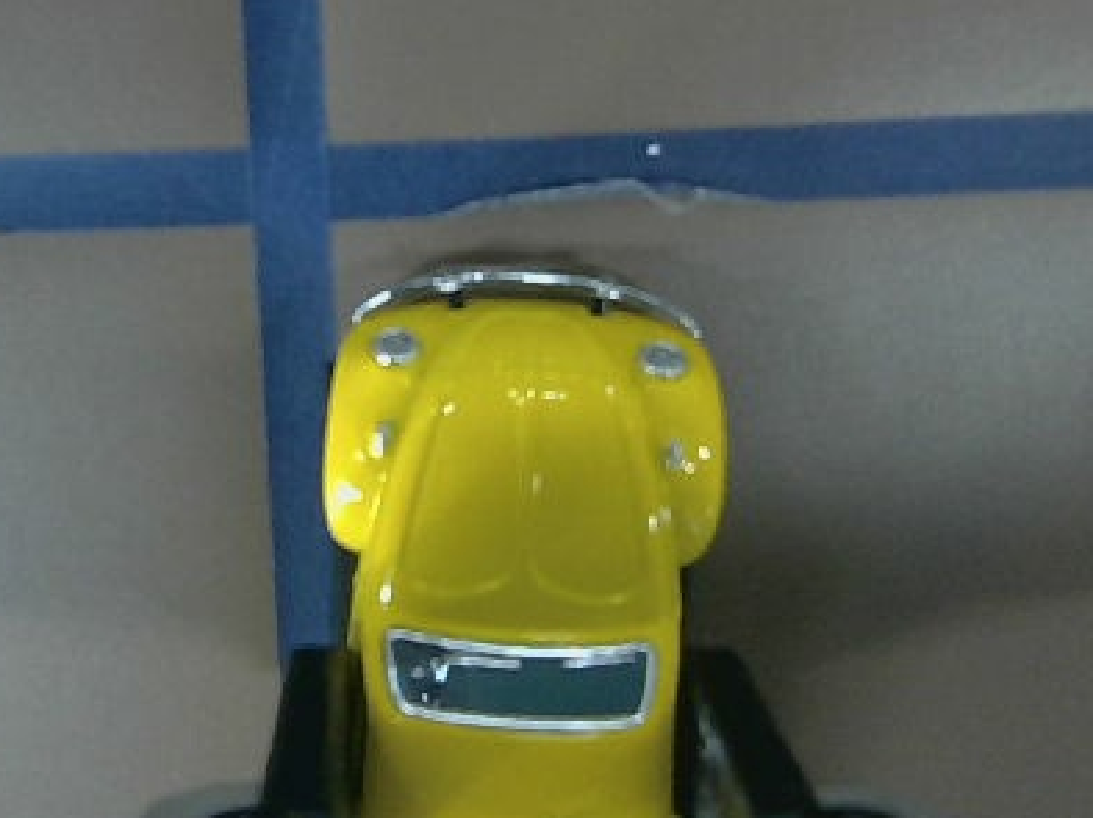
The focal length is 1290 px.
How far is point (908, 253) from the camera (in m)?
0.167
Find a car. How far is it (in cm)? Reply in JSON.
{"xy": [525, 420], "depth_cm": 13.8}
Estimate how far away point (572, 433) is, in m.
0.137
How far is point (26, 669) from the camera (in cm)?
17.8
